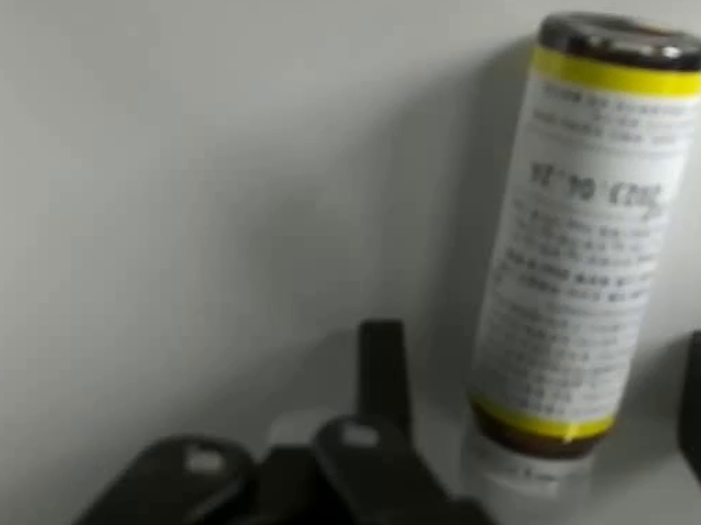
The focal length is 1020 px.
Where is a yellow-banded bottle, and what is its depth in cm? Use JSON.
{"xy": [590, 242], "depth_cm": 13.9}
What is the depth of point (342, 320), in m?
0.174
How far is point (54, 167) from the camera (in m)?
0.172
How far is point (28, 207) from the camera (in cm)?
17.6
